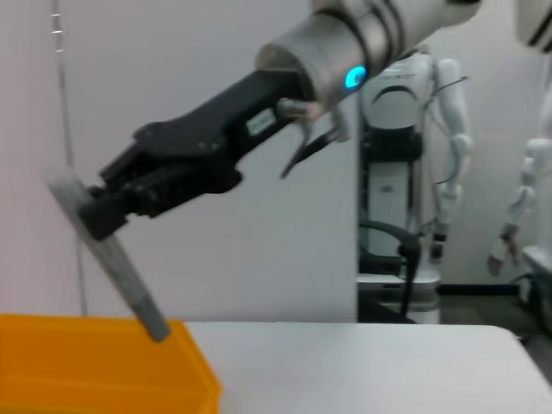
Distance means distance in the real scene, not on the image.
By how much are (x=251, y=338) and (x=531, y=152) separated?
77.32 inches

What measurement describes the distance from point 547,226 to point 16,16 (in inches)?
97.57

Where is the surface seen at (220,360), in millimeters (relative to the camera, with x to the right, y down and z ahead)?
(-60, 182, 634)

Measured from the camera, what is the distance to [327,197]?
71.0cm

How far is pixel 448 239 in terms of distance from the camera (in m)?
2.759

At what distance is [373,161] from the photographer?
2424 mm

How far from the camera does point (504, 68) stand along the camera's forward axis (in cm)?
253.3

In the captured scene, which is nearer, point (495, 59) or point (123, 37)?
point (123, 37)

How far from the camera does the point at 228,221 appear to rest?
73.0cm

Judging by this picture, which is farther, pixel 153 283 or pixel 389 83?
pixel 389 83

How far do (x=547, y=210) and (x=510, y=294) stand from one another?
55.1cm

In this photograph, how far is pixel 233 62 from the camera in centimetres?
68.5

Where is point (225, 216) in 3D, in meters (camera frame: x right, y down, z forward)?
(-0.062, 0.010, 0.728)

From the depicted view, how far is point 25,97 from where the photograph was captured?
0.643m

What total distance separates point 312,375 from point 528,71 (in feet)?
7.943

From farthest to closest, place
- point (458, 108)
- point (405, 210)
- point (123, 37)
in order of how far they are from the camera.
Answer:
point (405, 210)
point (458, 108)
point (123, 37)

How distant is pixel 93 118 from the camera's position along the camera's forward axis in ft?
2.362

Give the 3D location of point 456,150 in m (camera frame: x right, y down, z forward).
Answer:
(0.761, -0.240, 2.159)

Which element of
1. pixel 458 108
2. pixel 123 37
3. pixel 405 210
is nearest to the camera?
pixel 123 37

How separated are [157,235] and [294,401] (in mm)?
318

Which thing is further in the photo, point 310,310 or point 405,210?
point 405,210

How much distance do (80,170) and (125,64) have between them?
16.0 cm

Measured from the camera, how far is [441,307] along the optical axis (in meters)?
2.729
